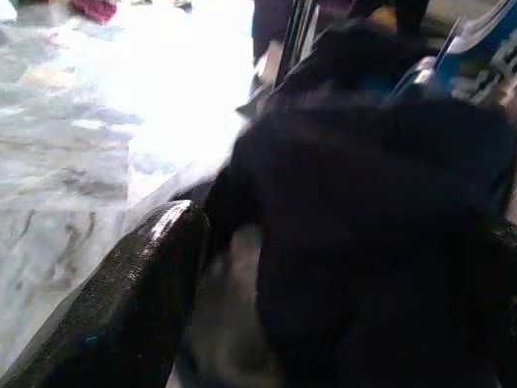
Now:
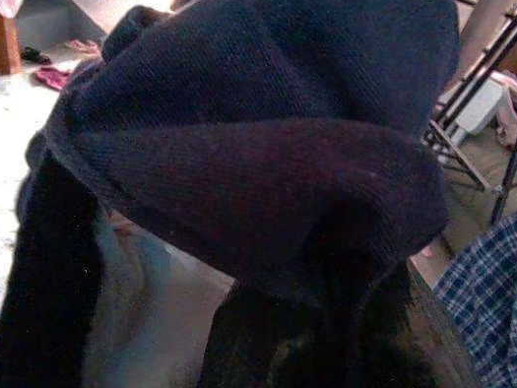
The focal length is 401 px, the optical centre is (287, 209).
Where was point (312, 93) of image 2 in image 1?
moved
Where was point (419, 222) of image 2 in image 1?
on the gripper
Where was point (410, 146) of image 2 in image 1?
on the gripper
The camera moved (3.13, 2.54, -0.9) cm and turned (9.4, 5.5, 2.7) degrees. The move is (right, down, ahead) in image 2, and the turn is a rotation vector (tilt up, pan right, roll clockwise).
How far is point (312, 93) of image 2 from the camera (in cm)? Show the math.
Same point in image 1: it moved, so can't triangulate
Depth ≈ 6.2 cm
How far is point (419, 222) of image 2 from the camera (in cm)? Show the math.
Same point in image 1: it moves with the camera, so can't triangulate
Depth ≈ 6.0 cm
